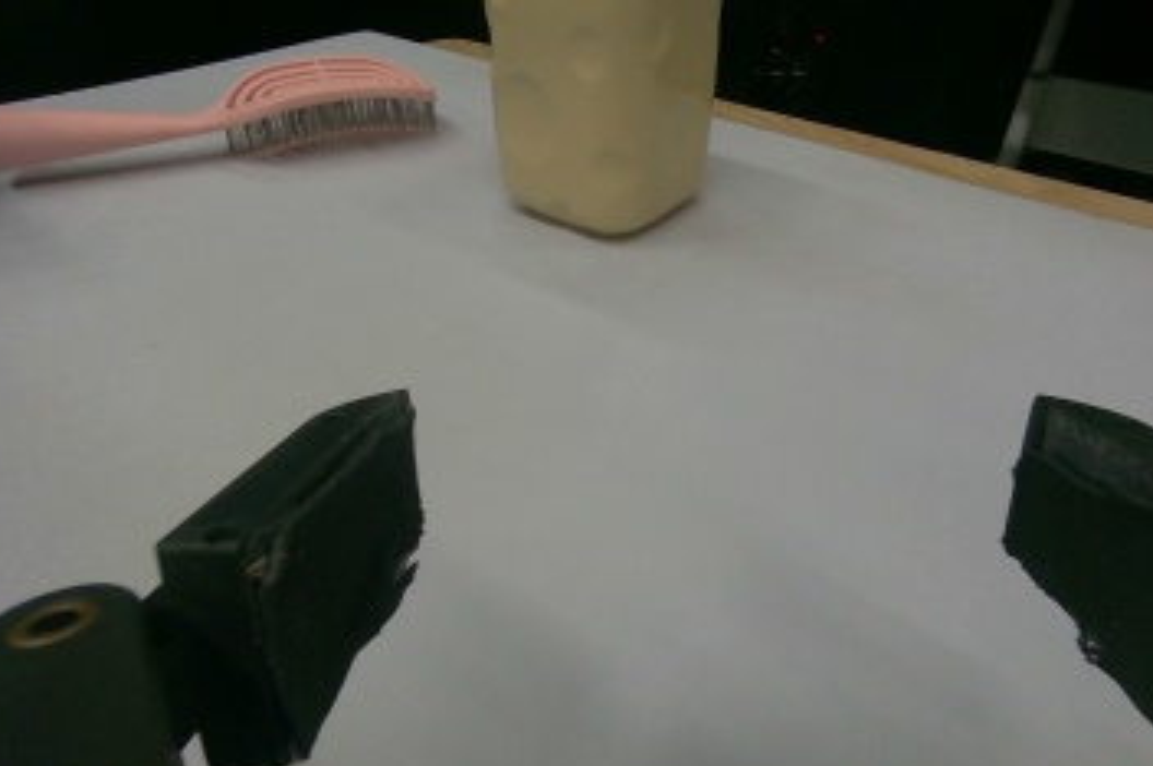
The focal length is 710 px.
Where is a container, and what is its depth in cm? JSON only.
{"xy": [601, 60], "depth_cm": 27.7}
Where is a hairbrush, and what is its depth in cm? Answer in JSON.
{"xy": [302, 106], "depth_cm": 39.1}
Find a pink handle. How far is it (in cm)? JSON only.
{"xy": [27, 139], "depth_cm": 34.3}
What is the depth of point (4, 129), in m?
0.338
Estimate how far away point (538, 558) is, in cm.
19.0
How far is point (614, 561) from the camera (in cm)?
18.9
